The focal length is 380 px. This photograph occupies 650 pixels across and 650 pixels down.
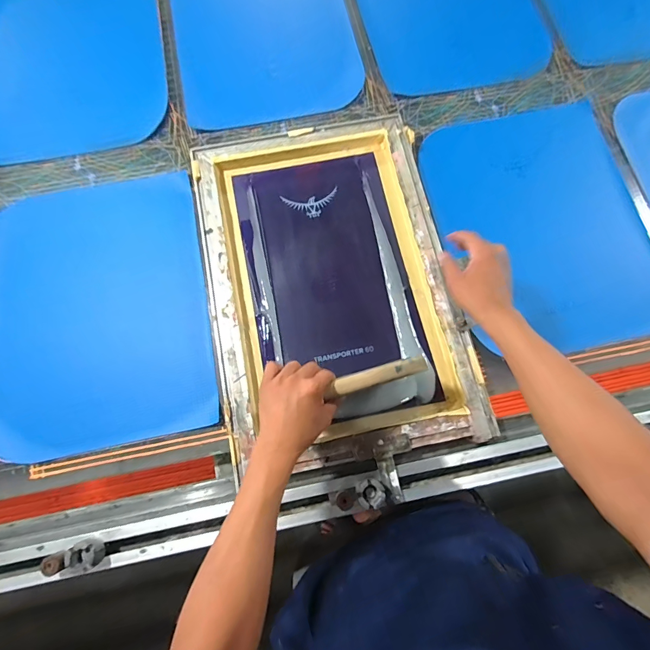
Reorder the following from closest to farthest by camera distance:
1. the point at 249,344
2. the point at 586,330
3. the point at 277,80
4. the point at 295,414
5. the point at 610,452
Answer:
the point at 610,452 < the point at 295,414 < the point at 249,344 < the point at 586,330 < the point at 277,80

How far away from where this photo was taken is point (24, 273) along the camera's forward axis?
26.05 inches

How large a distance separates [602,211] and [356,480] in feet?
2.070

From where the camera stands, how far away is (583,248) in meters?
0.687

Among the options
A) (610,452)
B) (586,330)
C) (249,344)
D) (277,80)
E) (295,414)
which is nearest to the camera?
(610,452)

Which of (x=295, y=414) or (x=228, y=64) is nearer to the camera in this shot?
(x=295, y=414)

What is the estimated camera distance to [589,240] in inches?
26.85

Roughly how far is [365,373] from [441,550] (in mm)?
221

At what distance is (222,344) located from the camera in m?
0.597

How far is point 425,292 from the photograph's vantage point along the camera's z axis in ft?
2.085

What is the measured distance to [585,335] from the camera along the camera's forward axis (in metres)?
0.707

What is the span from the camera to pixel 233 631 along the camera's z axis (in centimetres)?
31.4

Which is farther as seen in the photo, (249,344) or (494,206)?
(494,206)

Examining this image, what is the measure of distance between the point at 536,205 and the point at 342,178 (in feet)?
1.208

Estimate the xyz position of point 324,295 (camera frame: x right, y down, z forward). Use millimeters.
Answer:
(0, -50, 643)

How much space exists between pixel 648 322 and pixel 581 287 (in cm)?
11.3

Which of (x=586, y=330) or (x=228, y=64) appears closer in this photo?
(x=586, y=330)

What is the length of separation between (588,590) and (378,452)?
269 mm

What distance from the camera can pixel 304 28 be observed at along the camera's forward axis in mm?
816

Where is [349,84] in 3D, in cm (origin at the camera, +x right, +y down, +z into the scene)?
(4.9, -47.9, 75.7)

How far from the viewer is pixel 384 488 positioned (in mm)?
527

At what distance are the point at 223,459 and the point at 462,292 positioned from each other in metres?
0.440

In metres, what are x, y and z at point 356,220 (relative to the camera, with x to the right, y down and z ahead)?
(0.056, -0.186, 0.676)
